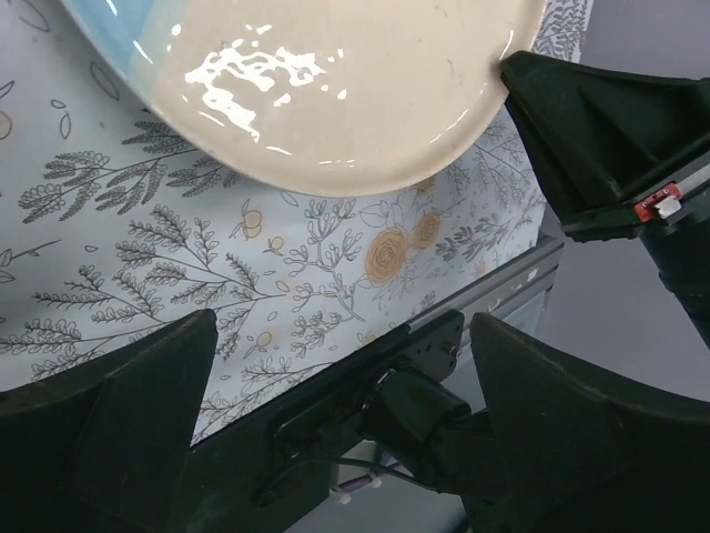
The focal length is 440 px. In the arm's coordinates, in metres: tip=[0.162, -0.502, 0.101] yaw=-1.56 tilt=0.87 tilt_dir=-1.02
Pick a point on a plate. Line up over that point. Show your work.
Plate: pixel (318, 97)
Going straight down, the gripper lands at: (221, 254)
Gap right in the picture: about 0.031 m
Gap up in the picture: about 0.068 m
Picture right, in the arm's axes = (cos(yaw), sin(yaw)) = (cos(-1.56), sin(-1.56)) = (0.011, -1.000)
Picture up, in the arm's axes = (-sin(yaw), cos(yaw)) = (1.000, 0.011)
Move = gap right * picture right + gap up * picture up = 0.031 * (0.011, -1.000) + 0.068 * (1.000, 0.011) = (0.068, -0.030) m
Target = tip + move = (0.162, -0.502) + (0.068, -0.030) = (0.230, -0.532) m
Length of the move = sqrt(0.068^2 + (-0.030)^2) = 0.074 m
Lined up to begin with (within 0.02 m)? 0.074 >= 0.02, so no
